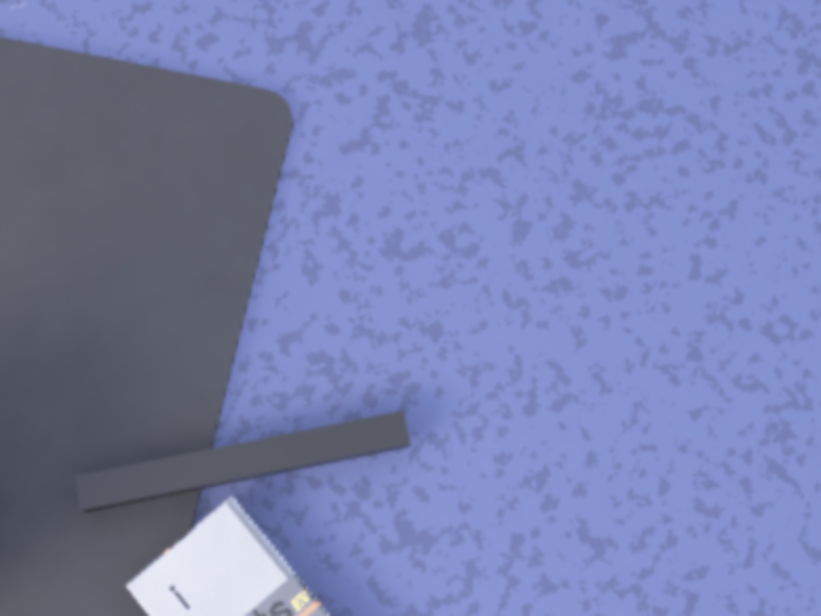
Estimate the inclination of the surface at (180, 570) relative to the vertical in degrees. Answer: 90 deg
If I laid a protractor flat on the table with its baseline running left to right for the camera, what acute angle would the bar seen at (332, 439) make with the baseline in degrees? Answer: 11 deg
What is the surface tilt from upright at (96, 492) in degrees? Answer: 90 deg
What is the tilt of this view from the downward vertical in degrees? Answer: 14 deg
